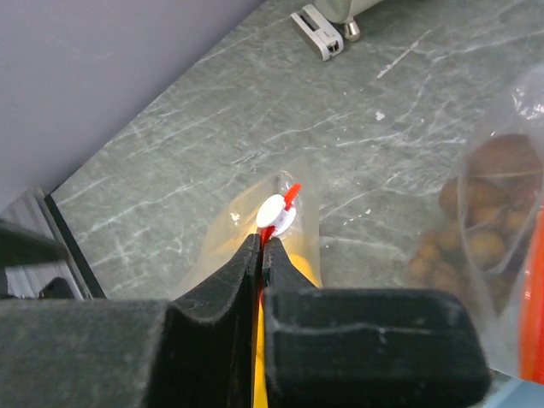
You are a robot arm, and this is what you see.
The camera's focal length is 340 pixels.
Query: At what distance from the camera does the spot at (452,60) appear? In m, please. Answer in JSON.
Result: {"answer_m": 0.441}
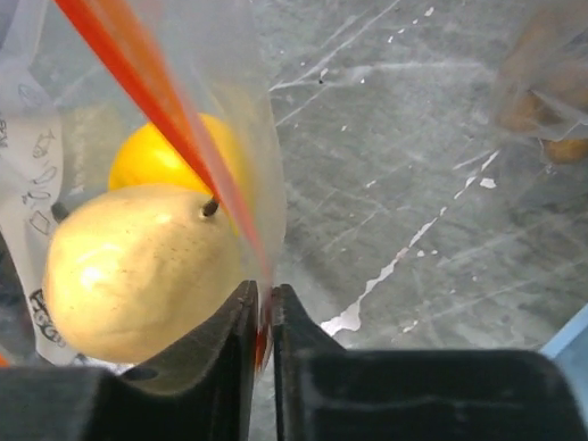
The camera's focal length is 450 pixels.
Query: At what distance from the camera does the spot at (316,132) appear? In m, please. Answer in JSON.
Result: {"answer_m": 0.335}
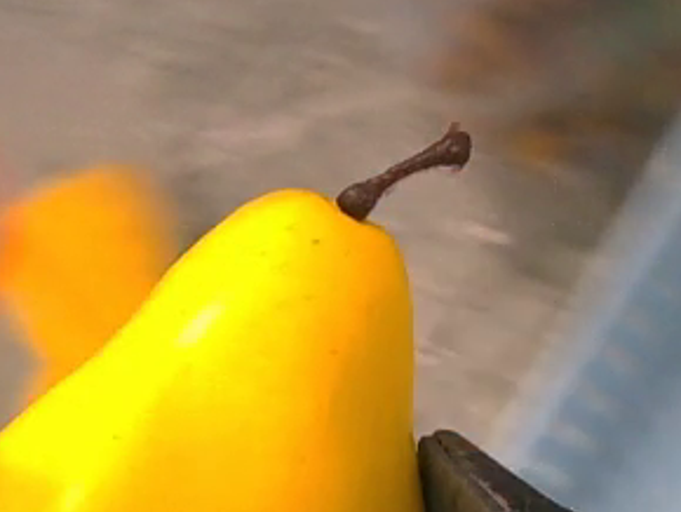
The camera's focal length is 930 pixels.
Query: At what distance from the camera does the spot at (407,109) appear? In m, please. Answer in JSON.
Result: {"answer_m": 0.438}
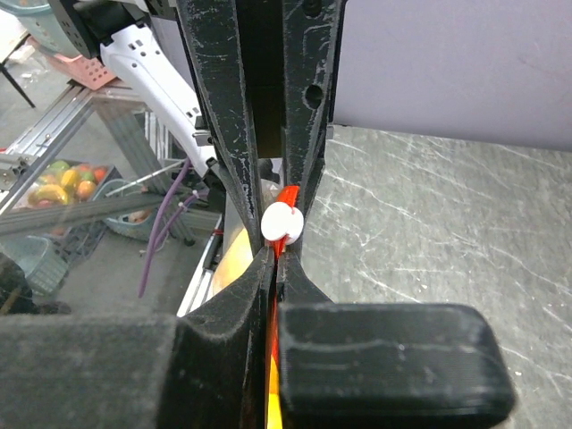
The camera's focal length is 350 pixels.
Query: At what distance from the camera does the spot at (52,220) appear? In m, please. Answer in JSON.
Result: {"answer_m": 0.663}
